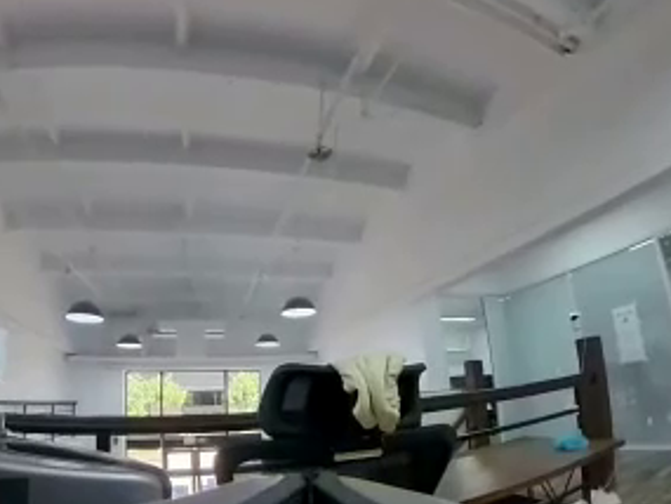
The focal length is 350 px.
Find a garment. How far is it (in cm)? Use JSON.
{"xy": [375, 387], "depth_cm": 52.4}
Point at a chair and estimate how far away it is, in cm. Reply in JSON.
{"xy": [297, 406], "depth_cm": 66.5}
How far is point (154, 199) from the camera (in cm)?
440.0
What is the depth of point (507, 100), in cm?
296.1
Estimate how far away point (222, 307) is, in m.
6.707
